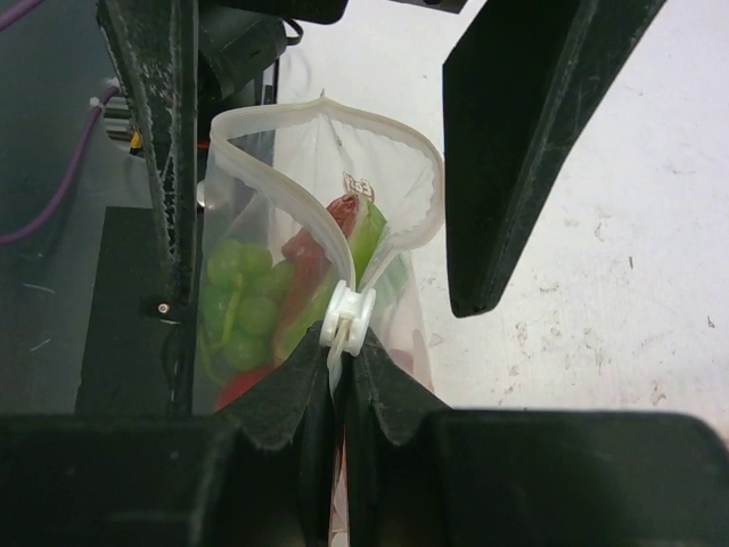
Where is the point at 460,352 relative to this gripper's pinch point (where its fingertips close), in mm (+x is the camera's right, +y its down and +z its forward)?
(90, 50, 278)

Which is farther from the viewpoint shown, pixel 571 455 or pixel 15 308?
pixel 15 308

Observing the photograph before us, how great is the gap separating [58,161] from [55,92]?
0.233ft

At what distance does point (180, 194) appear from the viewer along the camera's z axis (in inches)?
3.55

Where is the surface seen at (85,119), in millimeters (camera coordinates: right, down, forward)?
(-250, -139, 434)

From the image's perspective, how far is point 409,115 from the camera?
493 millimetres

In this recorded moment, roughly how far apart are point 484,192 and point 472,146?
0.045 feet

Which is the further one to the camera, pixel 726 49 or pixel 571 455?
pixel 726 49

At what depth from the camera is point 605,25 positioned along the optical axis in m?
0.092

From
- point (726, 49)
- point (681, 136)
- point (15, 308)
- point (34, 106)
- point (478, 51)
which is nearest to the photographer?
point (478, 51)

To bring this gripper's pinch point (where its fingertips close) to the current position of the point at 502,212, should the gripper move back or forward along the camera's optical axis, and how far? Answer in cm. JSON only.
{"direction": "back", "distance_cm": 4.1}

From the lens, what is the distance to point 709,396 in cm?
45.2

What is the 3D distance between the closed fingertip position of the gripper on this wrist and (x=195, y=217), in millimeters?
67

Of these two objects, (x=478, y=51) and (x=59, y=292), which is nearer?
(x=478, y=51)

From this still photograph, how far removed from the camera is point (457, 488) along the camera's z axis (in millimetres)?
35

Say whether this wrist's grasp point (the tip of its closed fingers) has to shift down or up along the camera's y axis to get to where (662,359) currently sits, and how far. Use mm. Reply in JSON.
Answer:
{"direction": "down", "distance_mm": 61}

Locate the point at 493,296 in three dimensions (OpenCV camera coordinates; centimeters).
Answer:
(3.0, 0.5, 11.6)

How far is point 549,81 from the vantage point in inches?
3.78

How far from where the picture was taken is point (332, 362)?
11.2cm

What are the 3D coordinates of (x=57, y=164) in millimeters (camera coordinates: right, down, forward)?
(-266, -94, 418)

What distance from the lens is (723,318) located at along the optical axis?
479 mm

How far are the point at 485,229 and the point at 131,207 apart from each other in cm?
38.0

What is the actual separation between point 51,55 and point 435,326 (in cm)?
43.3

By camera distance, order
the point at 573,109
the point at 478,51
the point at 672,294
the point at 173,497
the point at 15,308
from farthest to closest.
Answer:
the point at 672,294
the point at 15,308
the point at 478,51
the point at 573,109
the point at 173,497

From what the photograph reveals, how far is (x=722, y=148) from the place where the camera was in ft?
1.783

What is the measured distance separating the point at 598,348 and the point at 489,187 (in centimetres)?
39.1

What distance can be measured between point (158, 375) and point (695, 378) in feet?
1.537
